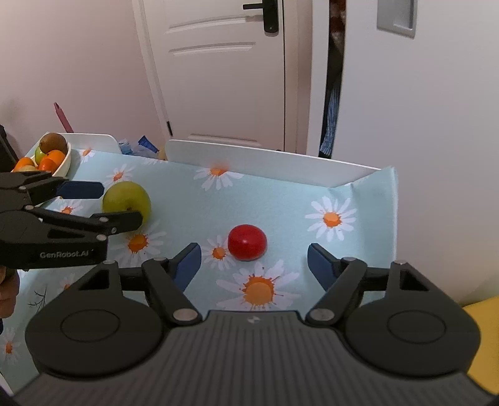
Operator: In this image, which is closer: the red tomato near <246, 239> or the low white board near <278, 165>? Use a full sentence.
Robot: Looking at the red tomato near <246, 239> and the low white board near <278, 165>, what sits nearer the lens is the red tomato.
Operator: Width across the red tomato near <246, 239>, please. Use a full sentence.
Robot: The breadth of the red tomato near <246, 239> is about 3.3 cm.
